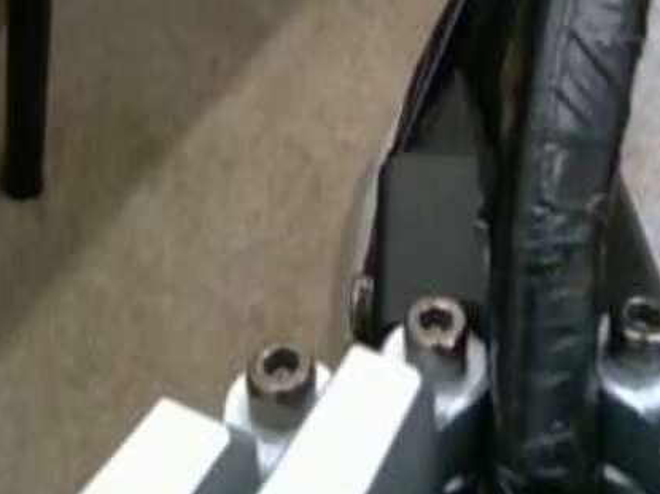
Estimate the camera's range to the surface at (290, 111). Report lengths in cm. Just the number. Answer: 65.3
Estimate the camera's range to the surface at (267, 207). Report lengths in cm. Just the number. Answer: 59.0
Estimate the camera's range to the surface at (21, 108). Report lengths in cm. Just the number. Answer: 49.5
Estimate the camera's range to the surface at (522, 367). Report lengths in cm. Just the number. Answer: 8.5
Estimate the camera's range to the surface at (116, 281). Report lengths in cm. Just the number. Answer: 51.7
